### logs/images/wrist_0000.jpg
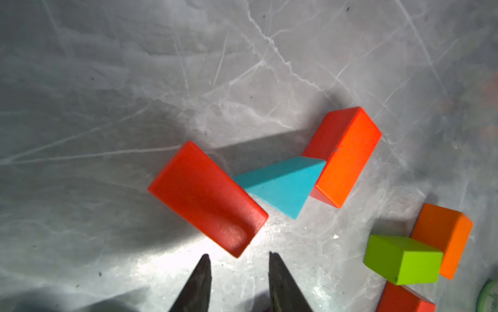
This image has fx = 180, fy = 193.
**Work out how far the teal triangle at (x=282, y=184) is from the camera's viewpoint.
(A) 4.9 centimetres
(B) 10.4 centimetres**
(B) 10.4 centimetres

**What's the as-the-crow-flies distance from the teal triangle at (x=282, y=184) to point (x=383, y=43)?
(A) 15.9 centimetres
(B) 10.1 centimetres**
(A) 15.9 centimetres

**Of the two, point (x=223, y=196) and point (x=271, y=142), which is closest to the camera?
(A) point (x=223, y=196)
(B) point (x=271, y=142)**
(A) point (x=223, y=196)

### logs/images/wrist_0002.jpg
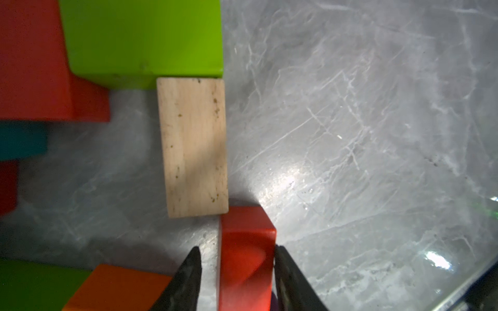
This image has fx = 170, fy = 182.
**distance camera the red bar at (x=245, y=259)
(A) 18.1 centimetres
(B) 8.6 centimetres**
(B) 8.6 centimetres

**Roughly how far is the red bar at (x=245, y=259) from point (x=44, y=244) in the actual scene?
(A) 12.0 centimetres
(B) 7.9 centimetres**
(A) 12.0 centimetres

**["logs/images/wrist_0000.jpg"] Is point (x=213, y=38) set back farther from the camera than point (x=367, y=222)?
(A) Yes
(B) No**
(B) No

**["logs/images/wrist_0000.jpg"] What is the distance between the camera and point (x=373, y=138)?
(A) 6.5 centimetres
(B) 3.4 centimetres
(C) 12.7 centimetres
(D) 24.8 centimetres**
(C) 12.7 centimetres

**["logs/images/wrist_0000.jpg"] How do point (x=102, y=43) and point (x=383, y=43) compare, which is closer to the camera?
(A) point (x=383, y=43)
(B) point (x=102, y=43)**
(B) point (x=102, y=43)

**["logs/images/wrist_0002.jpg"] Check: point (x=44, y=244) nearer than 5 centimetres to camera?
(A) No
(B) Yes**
(A) No

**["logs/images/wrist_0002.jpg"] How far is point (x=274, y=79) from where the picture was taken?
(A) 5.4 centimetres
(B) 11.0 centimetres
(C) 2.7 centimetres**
(B) 11.0 centimetres

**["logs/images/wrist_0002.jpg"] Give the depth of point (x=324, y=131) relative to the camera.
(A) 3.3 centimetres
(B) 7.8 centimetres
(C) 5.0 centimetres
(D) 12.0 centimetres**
(D) 12.0 centimetres

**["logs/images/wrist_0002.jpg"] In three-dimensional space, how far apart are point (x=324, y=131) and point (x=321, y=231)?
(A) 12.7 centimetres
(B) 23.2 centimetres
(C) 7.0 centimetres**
(C) 7.0 centimetres

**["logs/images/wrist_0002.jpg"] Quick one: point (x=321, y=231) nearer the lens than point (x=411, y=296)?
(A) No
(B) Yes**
(B) Yes

